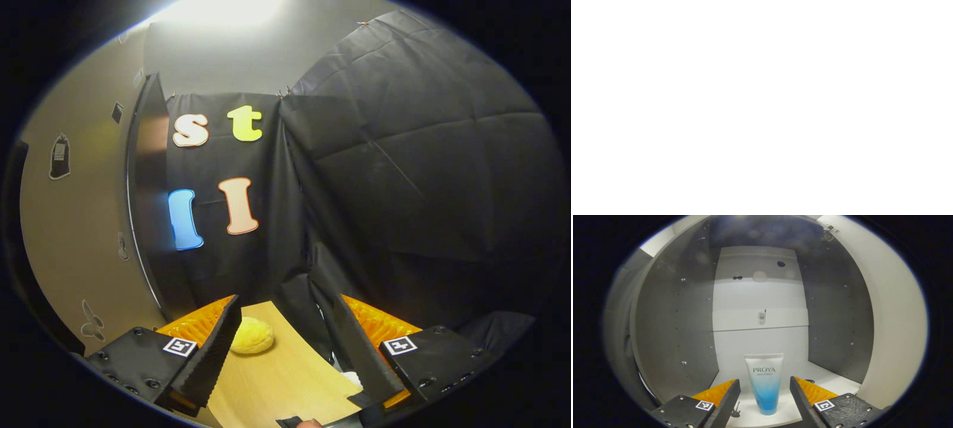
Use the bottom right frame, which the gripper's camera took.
What is the distance between the tube located at [765, 383] and the grey side walls located at [676, 333], measured point to point (centimetres)? -> 16.8 centimetres
The back panel located at [760, 296] or the grey side walls located at [676, 333], farther from camera? -> the back panel
So how far is the back panel located at [760, 296] from pixel [813, 333] (centimetres)? -> 27.0 centimetres
What distance is the tube located at [765, 383] from the camera at (centimetres)? -> 12.8 centimetres
Find the distance between pixel [688, 378] and the camera. In centimetres, please. -> 14.4 centimetres
